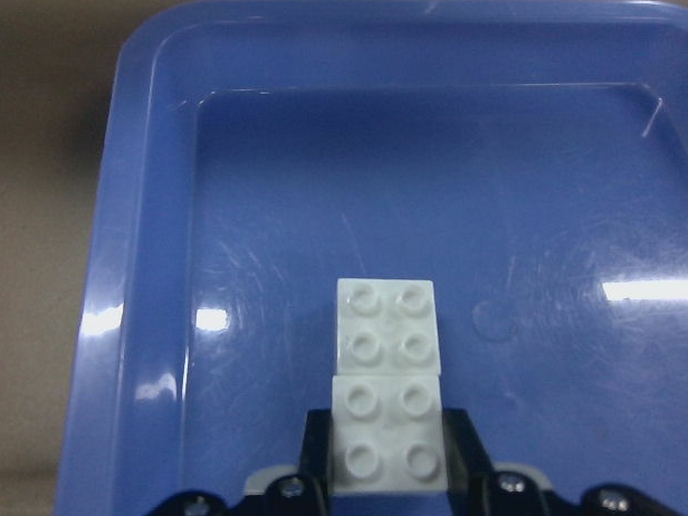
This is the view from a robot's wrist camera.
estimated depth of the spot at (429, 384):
15.5 centimetres
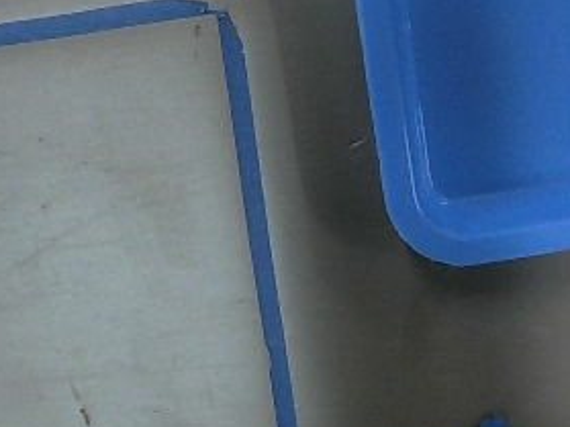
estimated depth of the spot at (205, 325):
47.1 centimetres
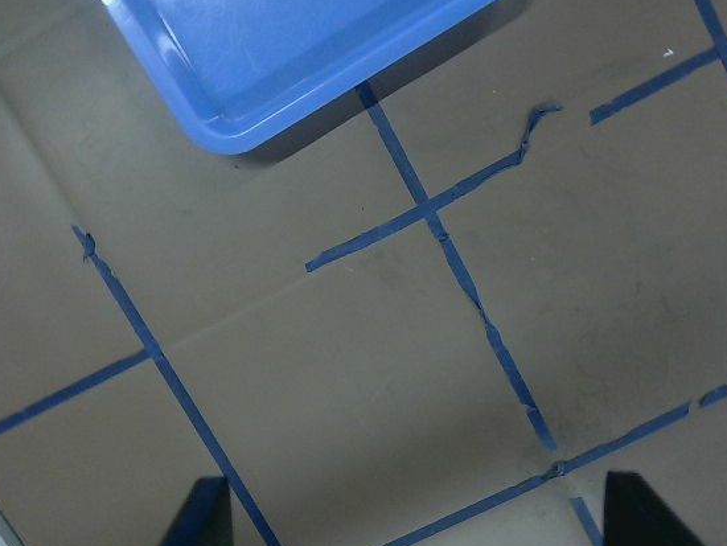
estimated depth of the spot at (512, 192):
45.5 centimetres
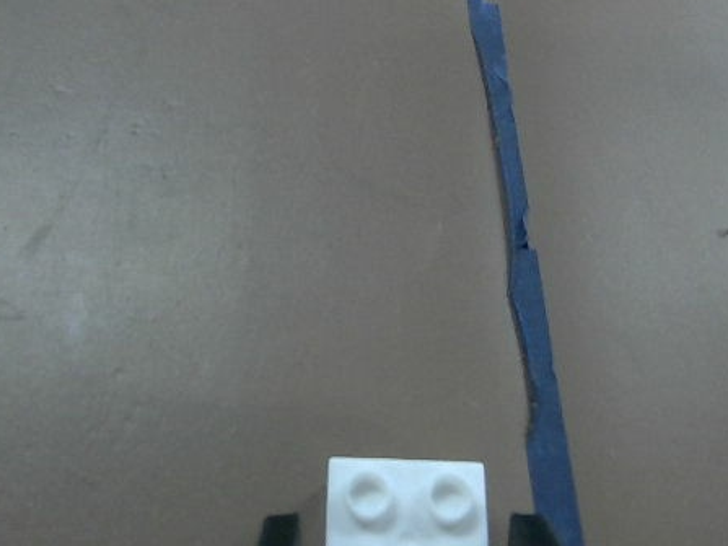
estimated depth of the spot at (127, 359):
18.1 centimetres
